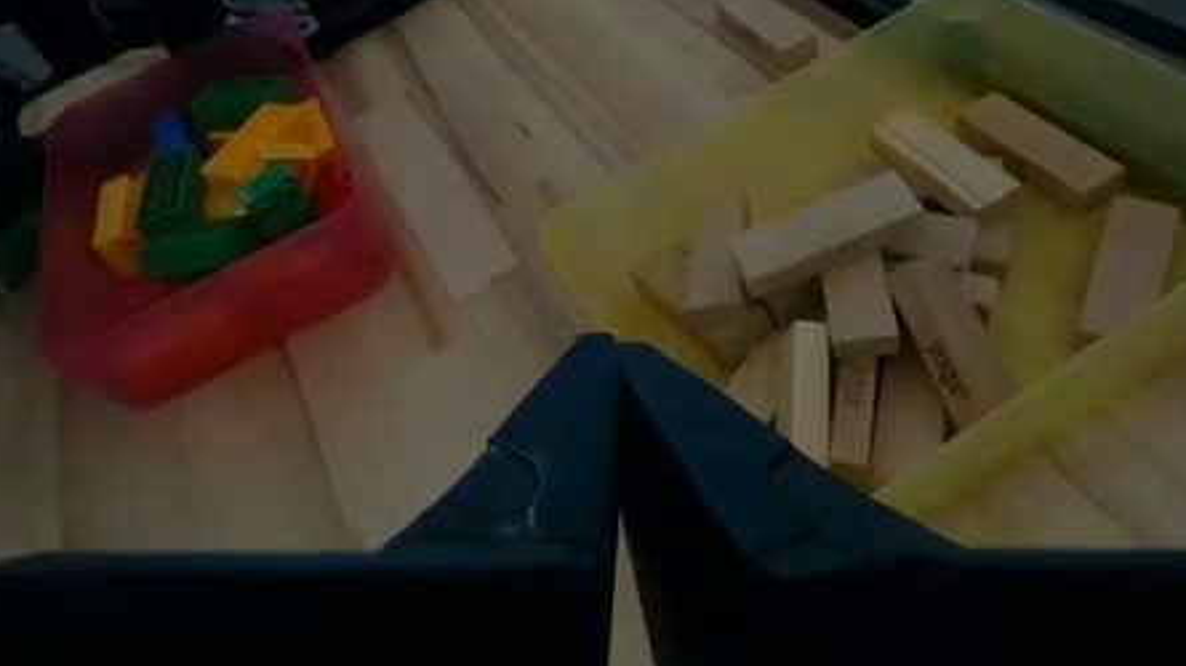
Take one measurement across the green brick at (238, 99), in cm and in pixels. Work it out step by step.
True size ≈ 6.8 cm
Opposite edges: (192, 118), (288, 80)
Apparent size = sqrt((288 - 192)^2 + (118 - 80)^2) = 103 px
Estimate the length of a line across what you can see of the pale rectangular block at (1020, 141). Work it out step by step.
True size ≈ 7.5 cm
Opposite edges: (965, 109), (1110, 195)
Apparent size = sqrt((1110 - 965)^2 + (195 - 109)^2) = 169 px
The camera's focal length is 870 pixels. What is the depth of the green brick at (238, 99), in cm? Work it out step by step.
Distance from the camera = focal length * true size / apparent size = 870 * 6.8 / 103 = 57.4 cm
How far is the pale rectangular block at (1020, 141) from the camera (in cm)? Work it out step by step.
Distance from the camera = focal length * true size / apparent size = 870 * 7.5 / 169 = 38.6 cm
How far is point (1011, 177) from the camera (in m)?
0.378
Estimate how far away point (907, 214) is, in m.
0.345
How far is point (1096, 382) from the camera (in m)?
0.308
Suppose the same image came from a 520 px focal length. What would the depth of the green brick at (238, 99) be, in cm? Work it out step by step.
Distance from the camera = focal length * true size / apparent size = 520 * 6.8 / 103 = 34.3 cm
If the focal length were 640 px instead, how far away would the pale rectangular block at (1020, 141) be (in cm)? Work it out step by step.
Distance from the camera = focal length * true size / apparent size = 640 * 7.5 / 169 = 28.4 cm
